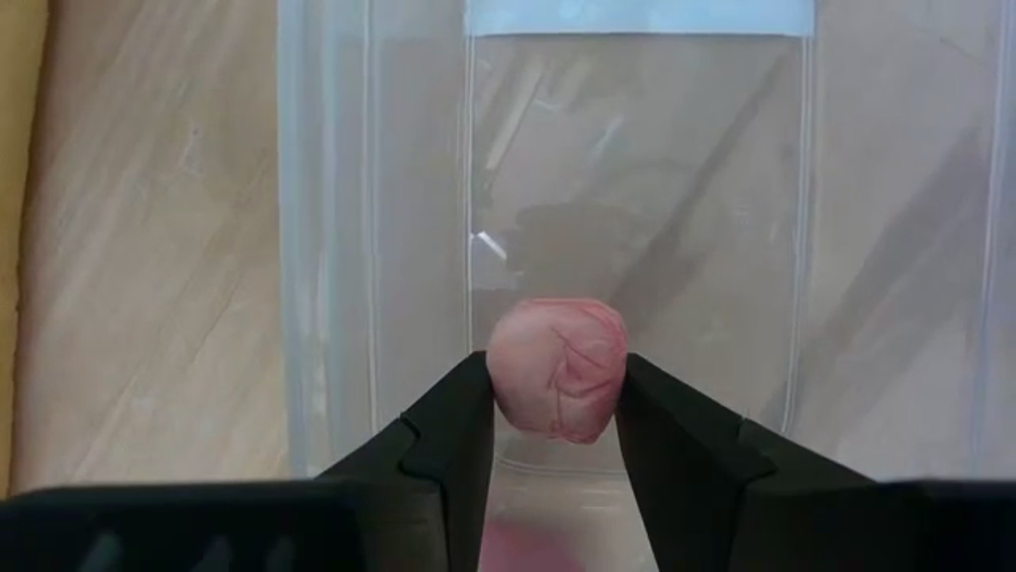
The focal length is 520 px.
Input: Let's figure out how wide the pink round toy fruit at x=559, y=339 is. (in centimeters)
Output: 2.5 cm
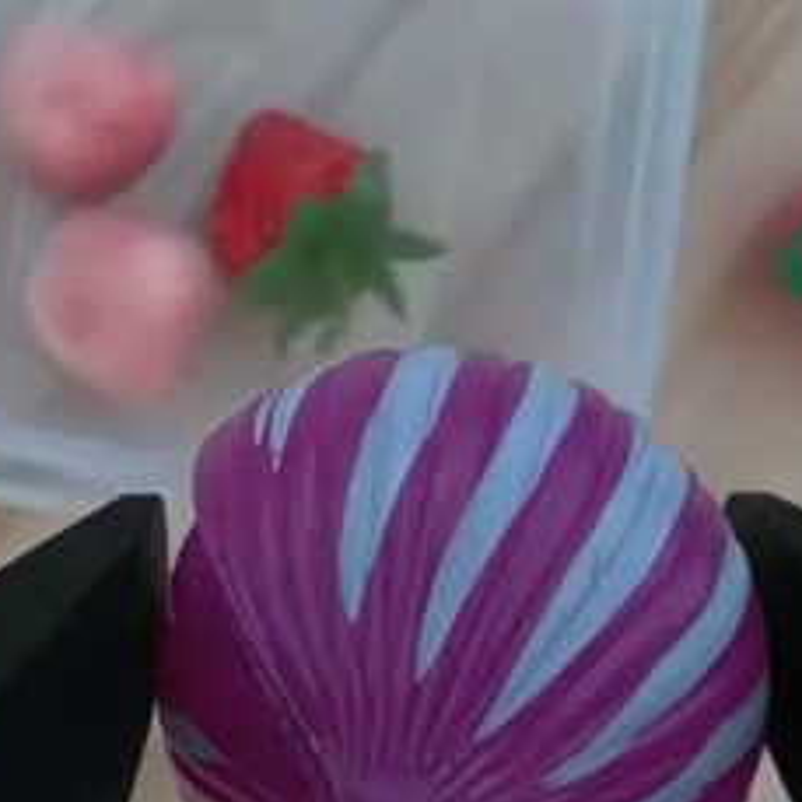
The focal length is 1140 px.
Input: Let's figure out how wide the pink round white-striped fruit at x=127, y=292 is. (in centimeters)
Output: 2.9 cm
